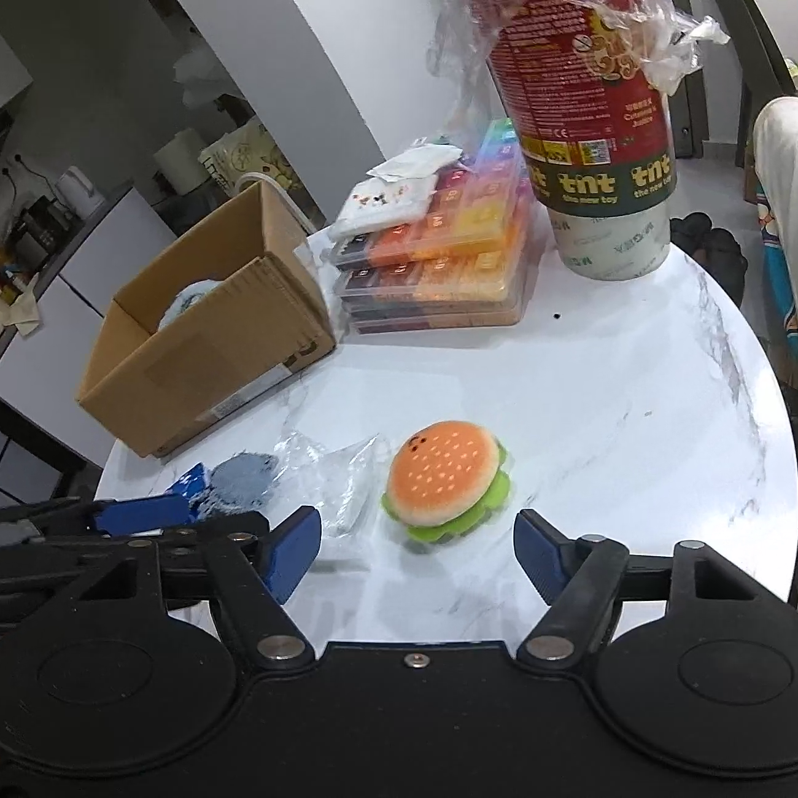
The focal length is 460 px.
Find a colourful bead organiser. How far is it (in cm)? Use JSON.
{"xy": [457, 267], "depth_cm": 27.5}
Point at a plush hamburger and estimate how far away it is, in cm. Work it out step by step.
Position in the image: (446, 480)
Edge pixels: (395, 519), (496, 440)
Apparent span = sqrt((496 - 395)^2 + (519 - 440)^2) = 128 px
Actual span ≈ 6.1 cm
Depth = focal length * actual span / apparent span = 460 * 6.1 / 128 = 21.9 cm
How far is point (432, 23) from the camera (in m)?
1.013
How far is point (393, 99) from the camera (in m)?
0.899
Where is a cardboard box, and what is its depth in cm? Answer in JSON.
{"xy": [156, 389], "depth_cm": 30.2}
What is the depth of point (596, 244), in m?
0.258
